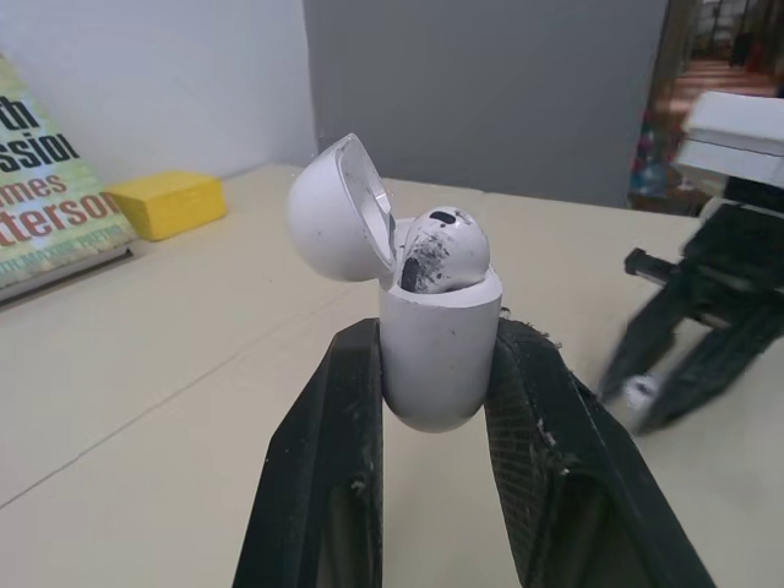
Considering only the lid and the yellow block at [164, 205], is the lid in the background or the foreground?
Answer: The foreground
If this photo were flipped top-to-bottom, would the lid appear to the left or right of the book?
Answer: Right
Does the lid fall short of being as far from the camera as the book?
Answer: Yes
If the robot visits the book first and then the lid, which way does it travel between them, left or right?
Answer: Right
